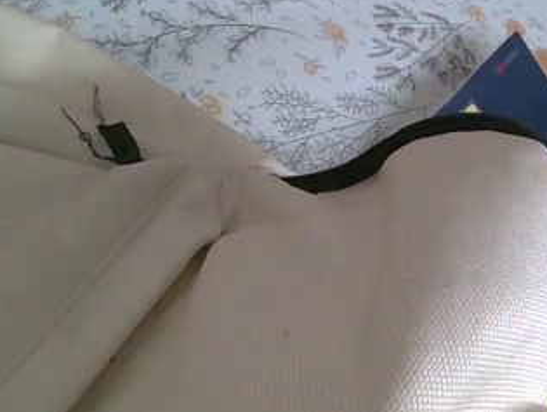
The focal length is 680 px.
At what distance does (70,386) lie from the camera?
250mm

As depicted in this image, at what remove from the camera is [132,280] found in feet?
0.892

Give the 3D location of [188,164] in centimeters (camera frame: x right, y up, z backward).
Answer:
(-3.6, 1.8, -30.9)

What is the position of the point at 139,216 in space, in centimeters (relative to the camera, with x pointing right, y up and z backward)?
(-5.4, -0.4, -29.0)

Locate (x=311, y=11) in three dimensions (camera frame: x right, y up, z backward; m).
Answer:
(0.028, 0.139, -0.486)

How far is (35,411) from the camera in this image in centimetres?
24.6

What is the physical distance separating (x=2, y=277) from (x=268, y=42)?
25.0 cm

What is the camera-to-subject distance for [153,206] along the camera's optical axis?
11.52 inches

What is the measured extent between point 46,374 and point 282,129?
22.4 centimetres

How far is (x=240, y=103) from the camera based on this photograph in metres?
0.430

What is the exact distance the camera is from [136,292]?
26.8 cm

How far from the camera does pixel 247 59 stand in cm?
44.8

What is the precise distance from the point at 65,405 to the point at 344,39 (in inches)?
12.81

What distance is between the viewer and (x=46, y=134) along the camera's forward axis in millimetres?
327

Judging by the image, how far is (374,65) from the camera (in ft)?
1.571
